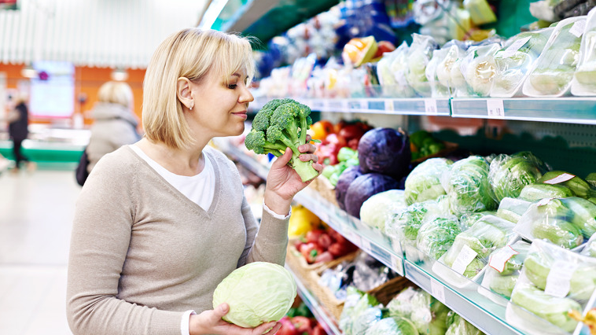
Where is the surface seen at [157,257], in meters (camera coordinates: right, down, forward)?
(-0.40, 0.25, 1.39)

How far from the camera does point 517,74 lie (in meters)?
1.22

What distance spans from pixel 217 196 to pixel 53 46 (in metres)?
11.1

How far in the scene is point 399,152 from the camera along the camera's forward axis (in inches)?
85.9

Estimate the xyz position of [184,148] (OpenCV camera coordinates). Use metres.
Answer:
(-0.34, -0.06, 1.47)

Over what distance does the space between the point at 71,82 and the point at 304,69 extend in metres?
12.7

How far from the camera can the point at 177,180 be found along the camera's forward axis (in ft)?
4.78

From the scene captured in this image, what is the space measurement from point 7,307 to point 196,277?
127 inches

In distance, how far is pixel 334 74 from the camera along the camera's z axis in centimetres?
267

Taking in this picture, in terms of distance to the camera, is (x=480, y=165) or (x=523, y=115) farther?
(x=480, y=165)

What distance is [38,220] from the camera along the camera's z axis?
21.5 feet

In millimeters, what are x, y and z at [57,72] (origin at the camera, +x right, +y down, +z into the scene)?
(-6917, -2719, 14139)

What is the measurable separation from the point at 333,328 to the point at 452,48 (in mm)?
1273

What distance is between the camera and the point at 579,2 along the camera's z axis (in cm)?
150

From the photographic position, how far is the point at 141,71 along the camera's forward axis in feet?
46.5

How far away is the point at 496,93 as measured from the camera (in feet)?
4.21

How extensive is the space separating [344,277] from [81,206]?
146 centimetres

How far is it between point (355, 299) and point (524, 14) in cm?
138

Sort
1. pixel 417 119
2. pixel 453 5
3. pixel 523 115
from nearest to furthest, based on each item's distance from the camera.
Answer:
pixel 523 115
pixel 453 5
pixel 417 119

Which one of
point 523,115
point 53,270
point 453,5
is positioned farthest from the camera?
point 53,270

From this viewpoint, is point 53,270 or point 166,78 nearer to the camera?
point 166,78

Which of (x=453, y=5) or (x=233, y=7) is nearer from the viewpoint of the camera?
(x=453, y=5)

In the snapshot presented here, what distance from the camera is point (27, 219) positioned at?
6534 mm
